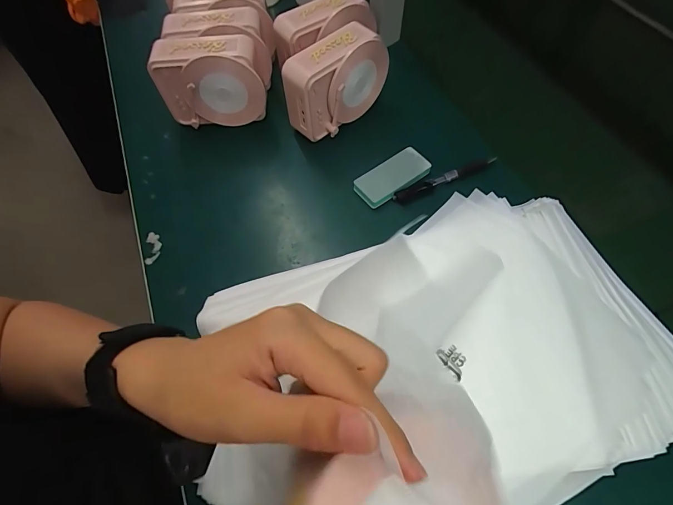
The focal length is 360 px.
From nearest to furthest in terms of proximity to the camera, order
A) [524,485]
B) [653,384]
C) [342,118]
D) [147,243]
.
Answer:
[524,485] → [653,384] → [147,243] → [342,118]

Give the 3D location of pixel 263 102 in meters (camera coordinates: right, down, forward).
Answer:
(-0.095, -0.196, 0.465)

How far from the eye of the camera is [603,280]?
31.8cm

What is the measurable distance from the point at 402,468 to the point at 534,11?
1.085 metres

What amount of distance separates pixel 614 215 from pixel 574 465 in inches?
11.95

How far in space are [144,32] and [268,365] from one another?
2.499 feet

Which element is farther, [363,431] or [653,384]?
[653,384]

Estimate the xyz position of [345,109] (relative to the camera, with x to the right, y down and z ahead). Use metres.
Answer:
(0.011, -0.185, 0.461)

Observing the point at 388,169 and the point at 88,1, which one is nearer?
the point at 388,169

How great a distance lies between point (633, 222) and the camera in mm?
414

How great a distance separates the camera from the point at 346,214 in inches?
16.82

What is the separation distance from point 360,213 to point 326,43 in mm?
205

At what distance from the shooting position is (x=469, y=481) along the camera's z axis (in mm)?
168

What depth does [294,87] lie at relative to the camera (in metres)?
0.406

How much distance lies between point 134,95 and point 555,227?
87.4 cm

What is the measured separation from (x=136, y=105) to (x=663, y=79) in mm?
1049

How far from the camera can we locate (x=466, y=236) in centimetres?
33.4

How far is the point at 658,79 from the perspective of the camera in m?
0.626

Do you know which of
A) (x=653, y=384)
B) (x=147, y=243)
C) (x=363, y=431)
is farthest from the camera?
(x=147, y=243)

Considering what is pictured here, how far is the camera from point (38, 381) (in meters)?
0.258

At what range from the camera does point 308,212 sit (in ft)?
1.430

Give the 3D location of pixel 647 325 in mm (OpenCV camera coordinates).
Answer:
(272, 64, 312)

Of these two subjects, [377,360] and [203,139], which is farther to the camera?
[203,139]
